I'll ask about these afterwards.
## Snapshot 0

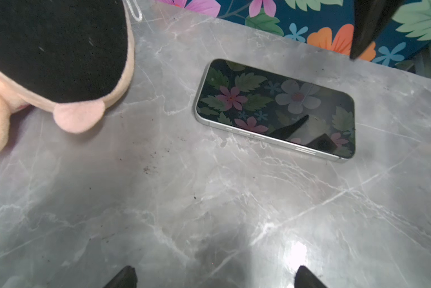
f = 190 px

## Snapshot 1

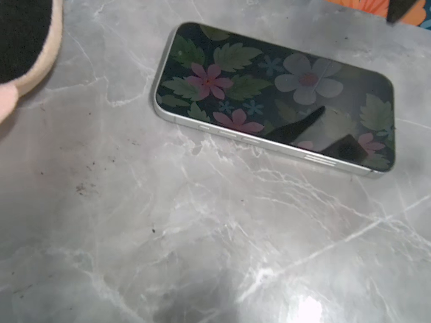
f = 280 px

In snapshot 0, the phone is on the right.
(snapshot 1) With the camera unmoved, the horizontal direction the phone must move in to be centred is left.
